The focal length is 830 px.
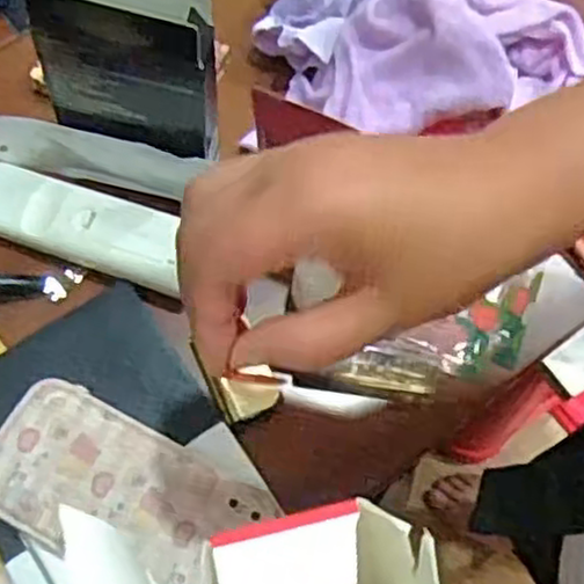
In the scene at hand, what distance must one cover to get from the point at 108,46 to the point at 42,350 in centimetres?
19.0

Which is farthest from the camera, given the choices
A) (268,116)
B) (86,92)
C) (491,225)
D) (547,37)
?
(547,37)

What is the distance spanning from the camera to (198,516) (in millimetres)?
452

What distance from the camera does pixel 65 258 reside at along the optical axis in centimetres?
53.0

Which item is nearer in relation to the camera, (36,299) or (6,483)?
(6,483)

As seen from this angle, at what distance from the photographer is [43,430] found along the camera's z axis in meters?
0.461

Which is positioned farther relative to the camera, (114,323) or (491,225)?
(114,323)

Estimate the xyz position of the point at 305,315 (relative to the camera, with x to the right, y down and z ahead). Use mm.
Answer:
(4, 8, 296)

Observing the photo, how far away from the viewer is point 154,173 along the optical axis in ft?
1.723

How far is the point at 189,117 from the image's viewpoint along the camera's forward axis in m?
0.498

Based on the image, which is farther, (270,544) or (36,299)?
(36,299)

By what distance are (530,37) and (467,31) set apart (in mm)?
62

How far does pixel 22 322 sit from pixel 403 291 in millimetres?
311

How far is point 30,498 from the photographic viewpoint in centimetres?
44.7

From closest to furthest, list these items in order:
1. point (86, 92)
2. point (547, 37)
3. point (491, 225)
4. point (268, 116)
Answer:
point (491, 225)
point (268, 116)
point (86, 92)
point (547, 37)

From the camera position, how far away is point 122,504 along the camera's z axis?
0.450 metres

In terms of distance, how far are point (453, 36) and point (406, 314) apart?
279mm

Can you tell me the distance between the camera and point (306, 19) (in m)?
0.575

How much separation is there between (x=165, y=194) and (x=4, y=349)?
0.474ft

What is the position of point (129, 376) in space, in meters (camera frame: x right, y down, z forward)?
(-0.100, 0.051, 0.505)

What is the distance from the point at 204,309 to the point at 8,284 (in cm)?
26.9

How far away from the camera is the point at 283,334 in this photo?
29.6 cm

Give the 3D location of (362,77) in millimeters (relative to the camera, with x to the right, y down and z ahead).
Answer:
(45, -140, 545)
